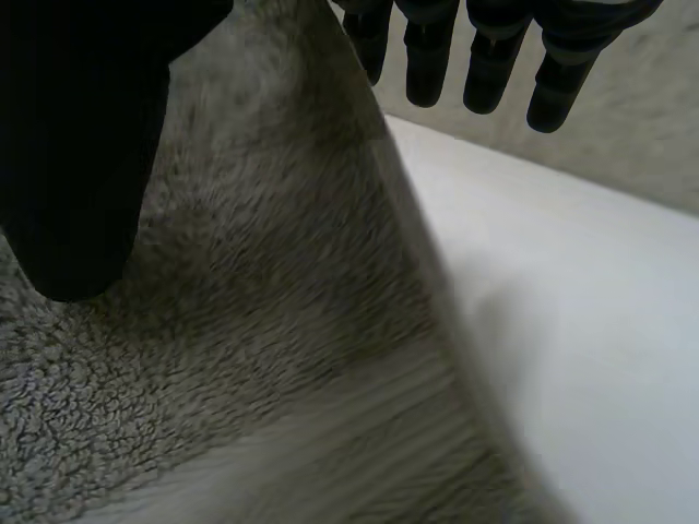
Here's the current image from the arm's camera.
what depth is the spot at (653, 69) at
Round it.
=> 17 in
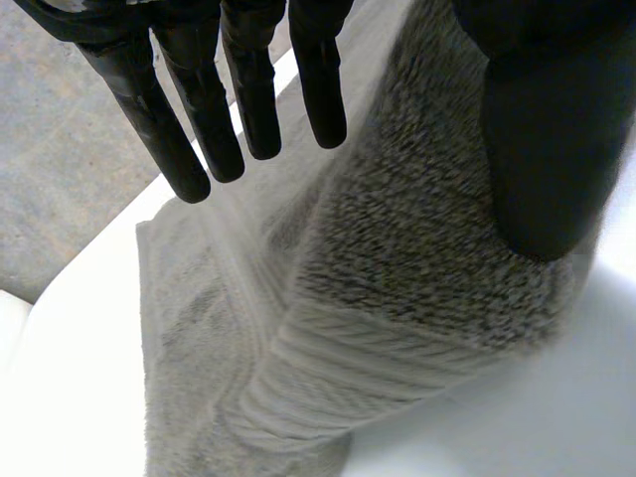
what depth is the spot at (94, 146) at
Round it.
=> 19 in
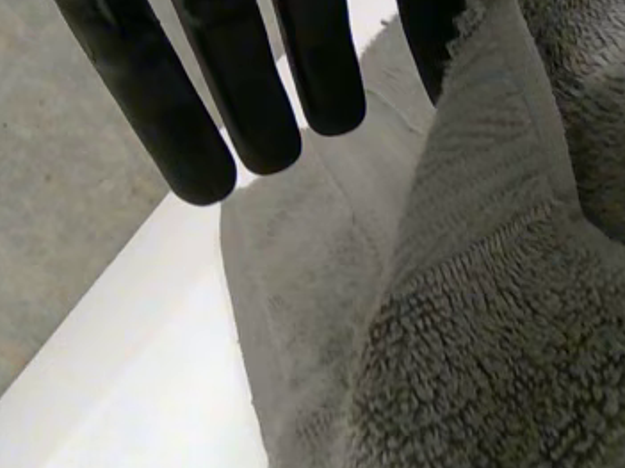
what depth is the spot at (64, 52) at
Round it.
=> 19 in
